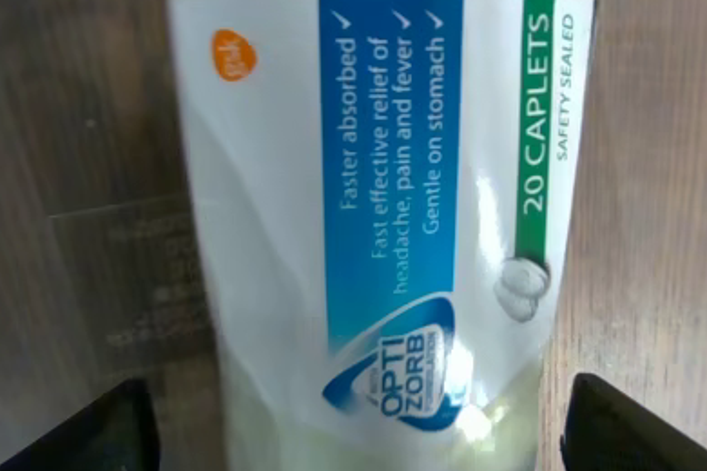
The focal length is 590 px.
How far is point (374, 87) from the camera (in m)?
0.058
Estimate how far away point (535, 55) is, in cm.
6.1
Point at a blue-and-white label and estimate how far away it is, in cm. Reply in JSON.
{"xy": [390, 26], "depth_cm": 5.6}
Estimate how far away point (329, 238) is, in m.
0.062
